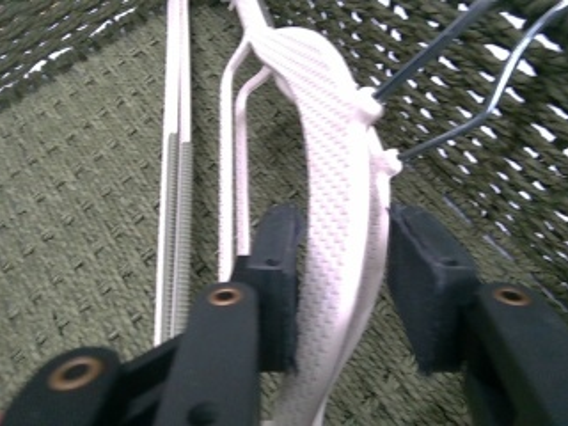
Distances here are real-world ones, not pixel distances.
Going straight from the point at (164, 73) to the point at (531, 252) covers 23.6 cm.
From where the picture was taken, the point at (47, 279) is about 21.1 cm away.
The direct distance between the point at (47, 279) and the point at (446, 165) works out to 21.5 cm.
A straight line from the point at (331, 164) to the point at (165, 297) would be 14.4 cm long.
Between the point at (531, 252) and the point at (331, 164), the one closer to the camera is the point at (331, 164).
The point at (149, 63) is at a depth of 25.8 cm.
